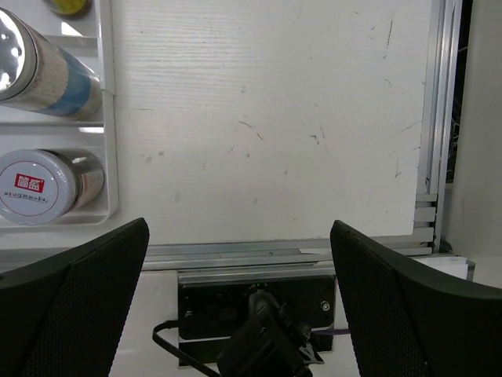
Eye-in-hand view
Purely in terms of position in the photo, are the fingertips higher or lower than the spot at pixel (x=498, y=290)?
higher
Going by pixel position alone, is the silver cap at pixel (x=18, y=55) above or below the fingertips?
above
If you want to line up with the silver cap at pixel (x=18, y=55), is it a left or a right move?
left
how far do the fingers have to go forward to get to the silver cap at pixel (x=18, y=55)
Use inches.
3.7 inches
